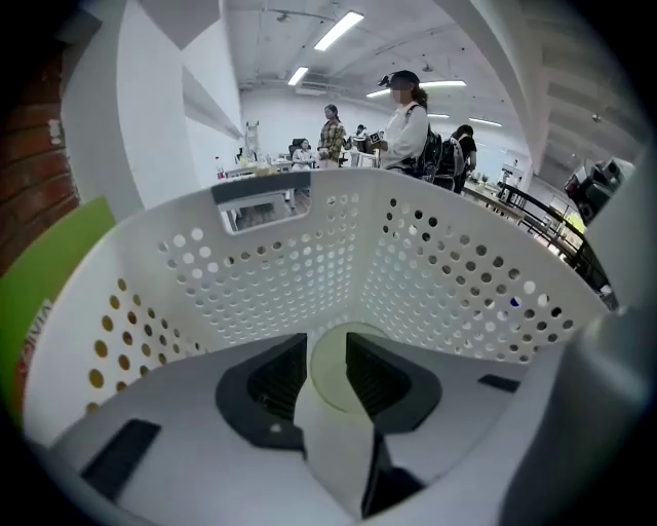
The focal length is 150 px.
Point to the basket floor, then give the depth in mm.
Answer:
[316, 323], 228 mm

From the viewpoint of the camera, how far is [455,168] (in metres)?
1.189

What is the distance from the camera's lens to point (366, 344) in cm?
7.6

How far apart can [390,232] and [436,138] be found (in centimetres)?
109.4

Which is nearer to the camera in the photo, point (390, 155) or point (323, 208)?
point (323, 208)

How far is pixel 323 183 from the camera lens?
0.442 feet

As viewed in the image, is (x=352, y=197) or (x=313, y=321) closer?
(x=352, y=197)

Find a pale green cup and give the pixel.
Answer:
[332,371]

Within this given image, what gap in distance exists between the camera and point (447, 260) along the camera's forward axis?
0.122m

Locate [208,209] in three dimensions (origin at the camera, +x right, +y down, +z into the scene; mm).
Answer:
(-90, -39, 97)

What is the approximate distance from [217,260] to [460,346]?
9.99 inches

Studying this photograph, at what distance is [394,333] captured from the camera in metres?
0.202

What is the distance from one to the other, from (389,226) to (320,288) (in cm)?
11.4

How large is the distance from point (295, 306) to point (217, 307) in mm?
91

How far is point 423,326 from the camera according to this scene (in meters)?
0.158

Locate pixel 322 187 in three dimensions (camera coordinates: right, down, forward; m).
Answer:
(-0.005, -0.069, 0.137)

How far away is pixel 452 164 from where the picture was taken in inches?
47.20

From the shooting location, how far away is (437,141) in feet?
2.330

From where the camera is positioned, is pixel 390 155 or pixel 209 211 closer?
pixel 209 211
